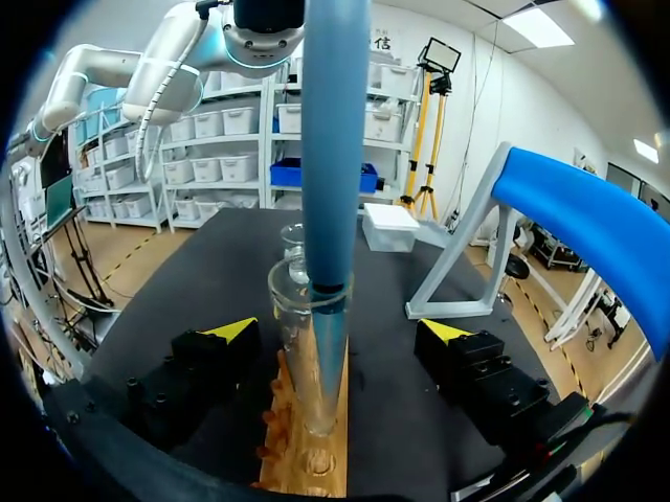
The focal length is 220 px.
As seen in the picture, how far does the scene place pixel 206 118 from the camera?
1.44 meters

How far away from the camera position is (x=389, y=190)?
5.992ft

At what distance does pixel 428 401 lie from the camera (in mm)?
190

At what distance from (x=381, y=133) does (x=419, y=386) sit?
1.64 m

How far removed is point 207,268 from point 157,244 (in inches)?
82.80

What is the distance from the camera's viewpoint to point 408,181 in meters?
1.61

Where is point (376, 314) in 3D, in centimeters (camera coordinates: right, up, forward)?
(5.5, -10.4, 31.6)

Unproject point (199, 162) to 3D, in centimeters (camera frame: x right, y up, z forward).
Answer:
(-126.9, 74.0, 160.8)

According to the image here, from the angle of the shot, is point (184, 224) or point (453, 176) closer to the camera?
point (184, 224)

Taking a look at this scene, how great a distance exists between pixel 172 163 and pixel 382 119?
191.1 centimetres

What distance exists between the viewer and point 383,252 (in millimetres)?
475

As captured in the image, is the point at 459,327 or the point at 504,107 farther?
the point at 504,107

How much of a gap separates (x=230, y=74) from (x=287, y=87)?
54.4cm

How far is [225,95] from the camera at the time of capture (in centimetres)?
137.2

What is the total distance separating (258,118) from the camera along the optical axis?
1622 mm

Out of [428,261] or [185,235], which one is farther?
[185,235]

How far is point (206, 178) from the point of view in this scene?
1.70m

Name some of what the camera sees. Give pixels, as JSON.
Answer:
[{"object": "rack", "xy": [315, 464]}, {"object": "clear glass beaker", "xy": [294, 246]}, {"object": "clear test tube", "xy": [306, 366]}]
